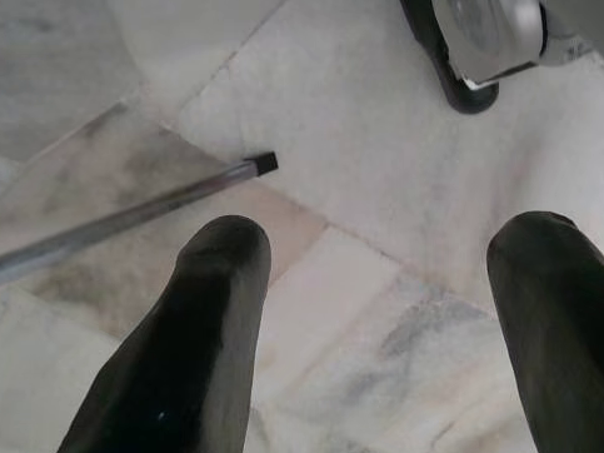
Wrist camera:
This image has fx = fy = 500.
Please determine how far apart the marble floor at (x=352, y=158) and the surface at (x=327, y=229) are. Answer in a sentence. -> A straight line from the marble floor at (x=352, y=158) to the surface at (x=327, y=229) would be 9.2 cm long.
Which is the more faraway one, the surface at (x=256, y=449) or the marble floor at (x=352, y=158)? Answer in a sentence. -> Between the surface at (x=256, y=449) and the marble floor at (x=352, y=158), the greater distance from the camera belongs to the surface at (x=256, y=449).
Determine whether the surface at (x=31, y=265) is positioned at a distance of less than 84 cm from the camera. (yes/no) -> yes
